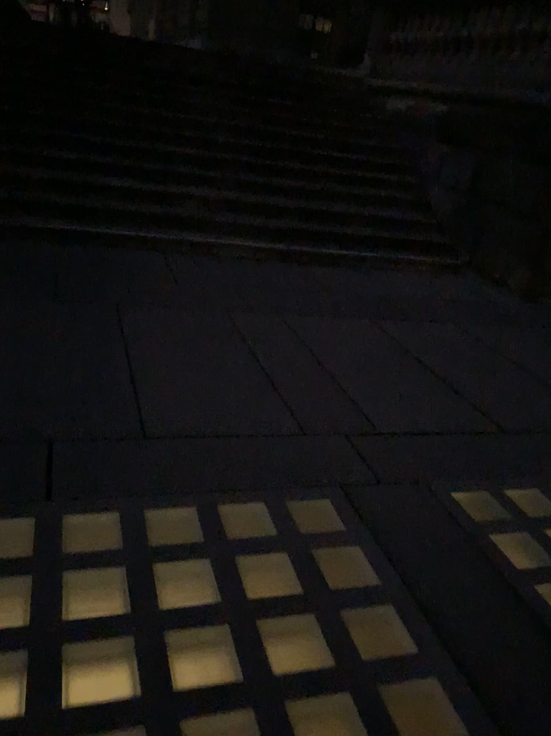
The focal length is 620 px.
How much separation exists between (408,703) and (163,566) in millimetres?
815

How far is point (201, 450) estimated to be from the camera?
102 inches

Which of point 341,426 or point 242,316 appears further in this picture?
point 242,316

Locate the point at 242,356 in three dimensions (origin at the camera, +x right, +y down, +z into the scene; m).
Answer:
(-0.19, -0.06, 3.54)

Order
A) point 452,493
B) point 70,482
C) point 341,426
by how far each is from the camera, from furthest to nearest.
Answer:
point 341,426
point 452,493
point 70,482

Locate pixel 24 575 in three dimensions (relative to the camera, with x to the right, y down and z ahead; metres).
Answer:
(-0.75, 0.62, 1.84)

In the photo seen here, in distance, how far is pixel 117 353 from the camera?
10.8 ft

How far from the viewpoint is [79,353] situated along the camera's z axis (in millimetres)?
3211

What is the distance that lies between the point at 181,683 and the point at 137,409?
4.61ft

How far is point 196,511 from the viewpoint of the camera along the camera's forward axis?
7.32 ft

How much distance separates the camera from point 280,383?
3310mm

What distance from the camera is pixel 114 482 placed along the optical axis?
2294mm

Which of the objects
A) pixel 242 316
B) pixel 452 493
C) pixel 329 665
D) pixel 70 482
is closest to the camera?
pixel 329 665

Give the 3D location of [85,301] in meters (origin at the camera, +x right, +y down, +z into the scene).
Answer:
(-1.21, -0.42, 3.92)

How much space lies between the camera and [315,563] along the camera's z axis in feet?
6.82

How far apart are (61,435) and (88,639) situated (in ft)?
3.38

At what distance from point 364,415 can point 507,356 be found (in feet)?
5.52

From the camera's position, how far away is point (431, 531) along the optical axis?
2334 mm

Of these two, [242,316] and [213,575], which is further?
[242,316]

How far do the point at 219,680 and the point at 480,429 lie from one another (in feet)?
6.77

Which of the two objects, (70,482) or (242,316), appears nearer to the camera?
(70,482)

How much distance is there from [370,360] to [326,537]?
1.79 m

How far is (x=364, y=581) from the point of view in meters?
2.03
